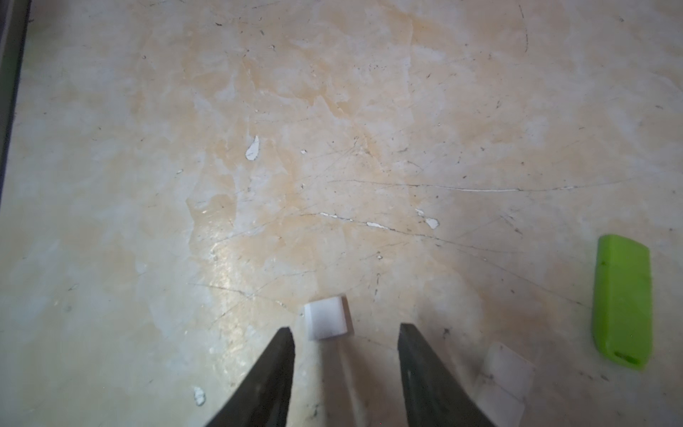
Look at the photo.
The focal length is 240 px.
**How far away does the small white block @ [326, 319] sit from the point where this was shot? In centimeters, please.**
11.6

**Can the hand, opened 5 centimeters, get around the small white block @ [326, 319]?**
Yep

